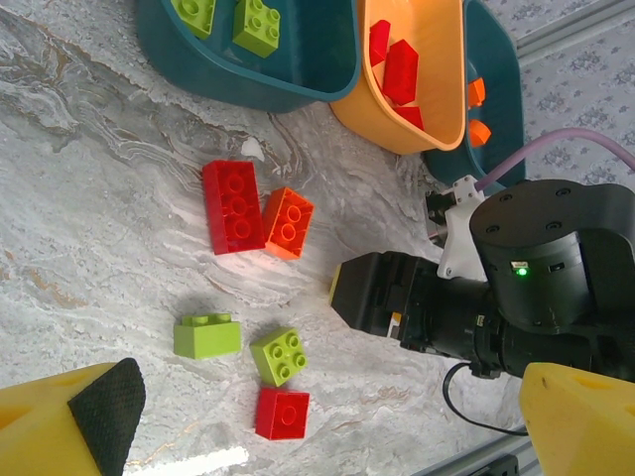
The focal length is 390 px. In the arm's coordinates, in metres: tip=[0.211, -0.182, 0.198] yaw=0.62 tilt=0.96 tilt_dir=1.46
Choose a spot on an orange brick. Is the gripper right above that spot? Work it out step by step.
Orange brick: pixel (288, 215)
Going straight down, the gripper lands at: (110, 347)
Error right in the picture ≈ 0.109 m
Error up in the picture ≈ 0.094 m
Picture right, in the arm's axes = (cos(yaw), sin(yaw)) = (cos(0.62), sin(0.62)) = (0.814, 0.581)
Picture up, in the arm's axes = (-sin(yaw), cos(yaw)) = (-0.581, 0.814)
Move = error right × picture right + error up × picture up = 0.109 × (0.814, 0.581) + 0.094 × (-0.581, 0.814) = (0.034, 0.140) m
Target = tip + move = (0.211, -0.182) + (0.034, 0.140) = (0.245, -0.042) m
Length of the move = √(0.034² + 0.140²) = 0.144 m
Lined up (within 0.02 m)? 0.144 ≥ 0.02, so no
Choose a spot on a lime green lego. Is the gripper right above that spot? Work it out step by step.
Lime green lego: pixel (256, 22)
Going straight down, the gripper lands at: (110, 347)
Error right in the picture ≈ 0.069 m
Error up in the picture ≈ 0.242 m
Picture right, in the arm's axes = (cos(yaw), sin(yaw)) = (cos(0.62), sin(0.62)) = (0.814, 0.581)
Picture up, in the arm's axes = (-sin(yaw), cos(yaw)) = (-0.581, 0.814)
Move = error right × picture right + error up × picture up = 0.069 × (0.814, 0.581) + 0.242 × (-0.581, 0.814) = (-0.084, 0.237) m
Target = tip + move = (0.211, -0.182) + (-0.084, 0.237) = (0.127, 0.055) m
Length of the move = √((-0.084)² + 0.237²) = 0.251 m
Lined up (within 0.02 m)? 0.251 ≥ 0.02, so no
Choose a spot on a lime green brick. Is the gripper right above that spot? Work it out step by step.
Lime green brick: pixel (201, 336)
Going straight down, the gripper lands at: (110, 347)
Error right in the picture ≈ 0.042 m
Error up in the picture ≈ 0.006 m
Picture right, in the arm's axes = (cos(yaw), sin(yaw)) = (cos(0.62), sin(0.62)) = (0.814, 0.581)
Picture up, in the arm's axes = (-sin(yaw), cos(yaw)) = (-0.581, 0.814)
Move = error right × picture right + error up × picture up = 0.042 × (0.814, 0.581) + 0.006 × (-0.581, 0.814) = (0.031, 0.029) m
Target = tip + move = (0.211, -0.182) + (0.031, 0.029) = (0.242, -0.153) m
Length of the move = √(0.031² + 0.029²) = 0.042 m
Lined up (within 0.02 m)? 0.042 ≥ 0.02, so no
